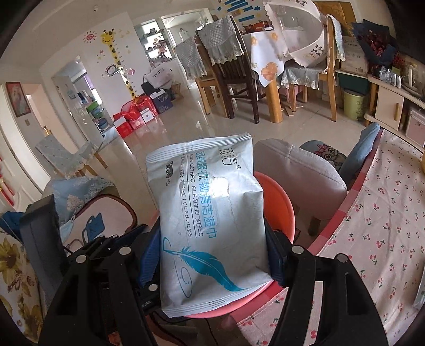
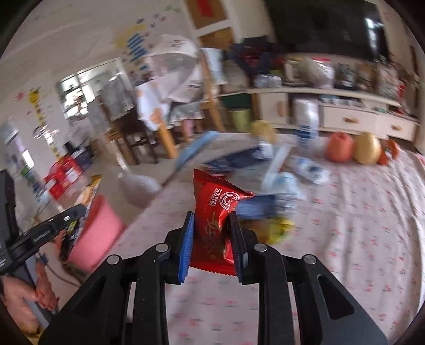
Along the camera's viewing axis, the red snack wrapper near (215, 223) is 0.1 m out.
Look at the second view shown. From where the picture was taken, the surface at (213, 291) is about 0.2 m away.
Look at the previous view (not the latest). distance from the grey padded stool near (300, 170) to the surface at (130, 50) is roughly 3.3 m
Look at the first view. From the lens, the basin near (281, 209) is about 0.2 m away.
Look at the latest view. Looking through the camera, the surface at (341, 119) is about 1.0 m away.
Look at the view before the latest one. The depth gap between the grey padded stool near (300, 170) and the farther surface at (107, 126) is 3.3 m.
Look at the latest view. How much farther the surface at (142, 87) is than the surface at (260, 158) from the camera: 0.8 m.
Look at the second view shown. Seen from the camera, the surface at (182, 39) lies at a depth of 1.0 m.
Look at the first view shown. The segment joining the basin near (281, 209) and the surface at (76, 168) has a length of 2.0 m.
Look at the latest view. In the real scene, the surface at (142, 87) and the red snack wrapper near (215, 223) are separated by 1.4 m, point to point.
